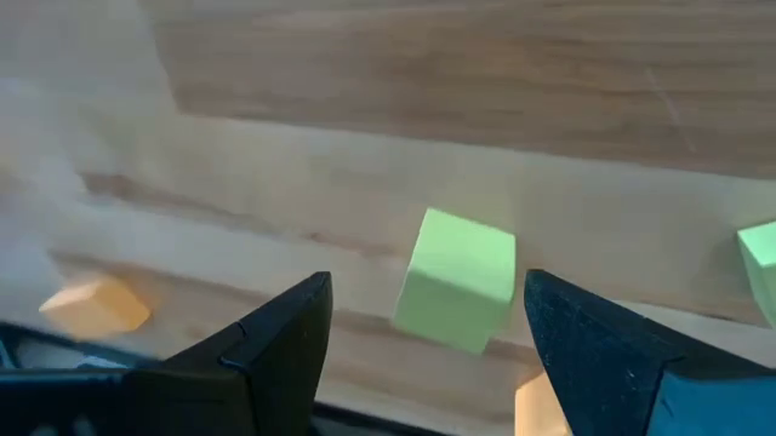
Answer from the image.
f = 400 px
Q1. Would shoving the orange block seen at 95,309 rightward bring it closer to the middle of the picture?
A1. yes

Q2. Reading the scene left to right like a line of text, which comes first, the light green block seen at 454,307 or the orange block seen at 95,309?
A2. the orange block

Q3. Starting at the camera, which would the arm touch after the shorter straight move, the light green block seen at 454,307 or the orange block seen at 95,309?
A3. the light green block

